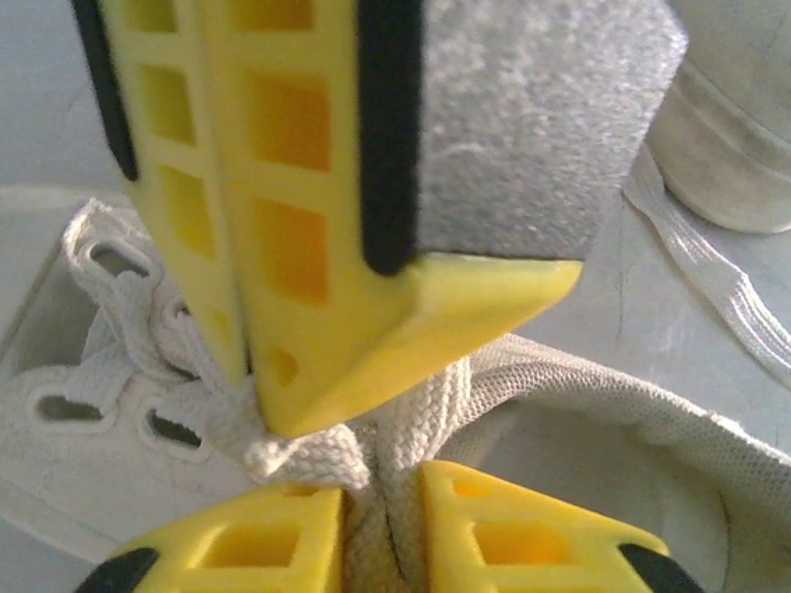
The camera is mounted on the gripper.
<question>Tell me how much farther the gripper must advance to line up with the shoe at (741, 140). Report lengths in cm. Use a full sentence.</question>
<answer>Depth-wise, along the approach, the shoe at (741, 140) lies in front of the fingers by 12cm.</answer>
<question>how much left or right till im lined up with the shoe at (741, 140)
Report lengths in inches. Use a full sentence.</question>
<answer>The lateral shift required before the jaws line up with the shoe at (741, 140) is 5in to the right.</answer>
